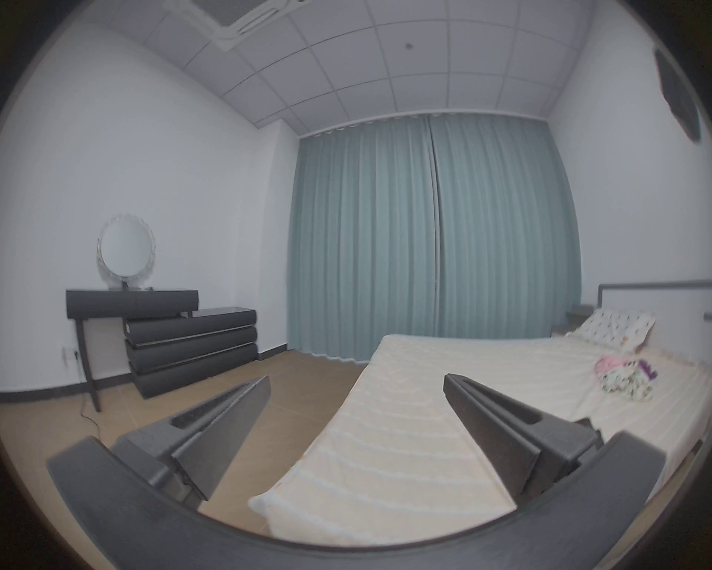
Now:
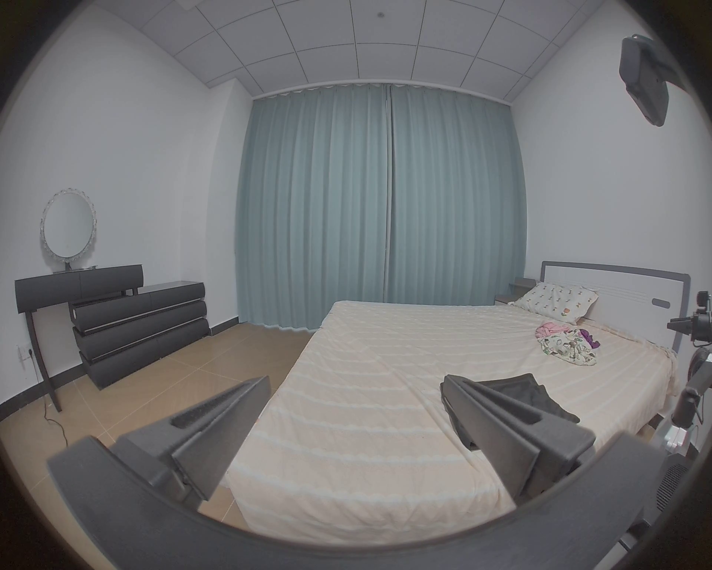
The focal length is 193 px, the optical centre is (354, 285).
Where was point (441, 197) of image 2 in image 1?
[489, 224]
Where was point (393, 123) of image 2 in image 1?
[434, 152]
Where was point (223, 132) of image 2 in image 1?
[274, 170]
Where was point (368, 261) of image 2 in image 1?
[417, 294]
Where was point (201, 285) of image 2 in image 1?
[254, 312]
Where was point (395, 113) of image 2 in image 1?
[435, 143]
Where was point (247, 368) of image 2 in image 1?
[292, 396]
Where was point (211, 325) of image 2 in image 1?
[261, 350]
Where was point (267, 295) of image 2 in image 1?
[316, 325]
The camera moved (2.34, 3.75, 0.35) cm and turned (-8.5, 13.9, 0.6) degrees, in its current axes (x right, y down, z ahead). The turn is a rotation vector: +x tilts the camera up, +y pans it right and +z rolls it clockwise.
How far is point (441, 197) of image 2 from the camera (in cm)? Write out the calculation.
Match in image 1: (489, 224)
Lens distortion: too large to triangulate
Estimated depth ≈ 174.5 cm
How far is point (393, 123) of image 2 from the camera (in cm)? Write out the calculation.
Match in image 1: (434, 152)
Lens distortion: too large to triangulate
Estimated depth ≈ 167.0 cm
